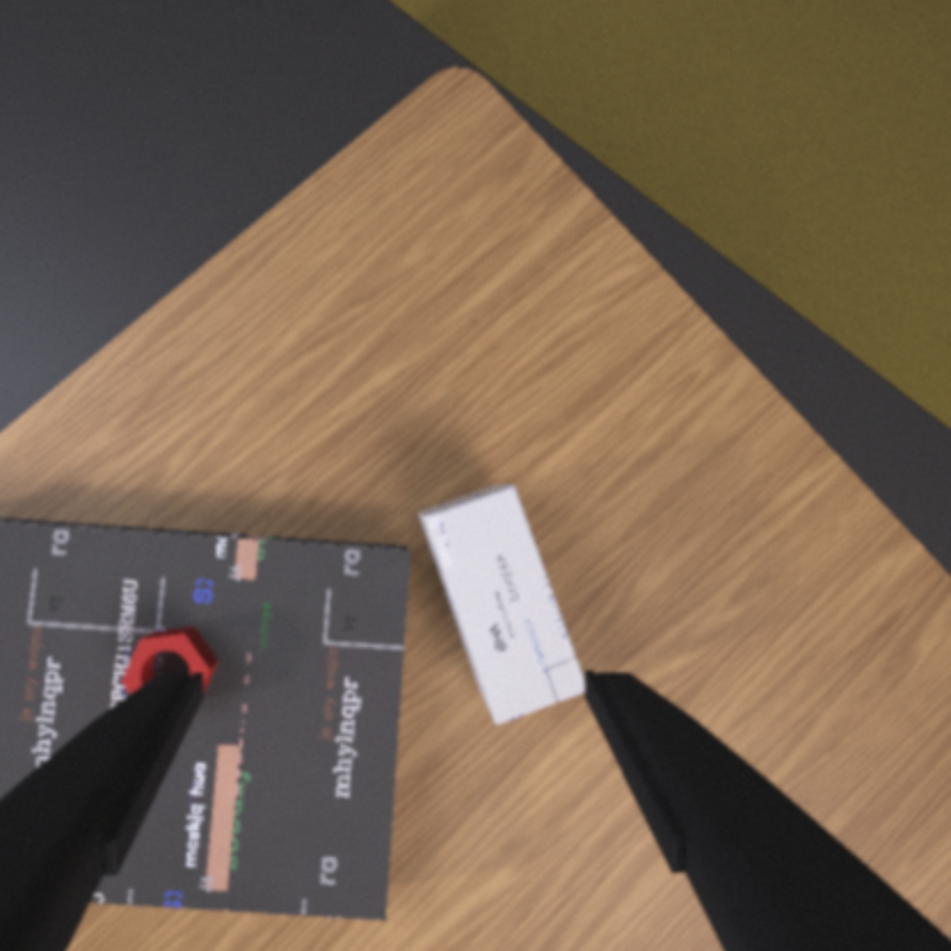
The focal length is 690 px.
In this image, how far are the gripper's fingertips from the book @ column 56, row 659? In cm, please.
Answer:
approximately 17.4cm
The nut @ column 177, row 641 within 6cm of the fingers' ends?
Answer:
no
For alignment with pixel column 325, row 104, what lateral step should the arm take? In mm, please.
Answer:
29mm to the left
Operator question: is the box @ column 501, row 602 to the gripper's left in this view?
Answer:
no
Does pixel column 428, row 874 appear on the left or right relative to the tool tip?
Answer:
right
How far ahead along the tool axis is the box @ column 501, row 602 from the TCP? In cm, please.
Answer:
approximately 10.5cm
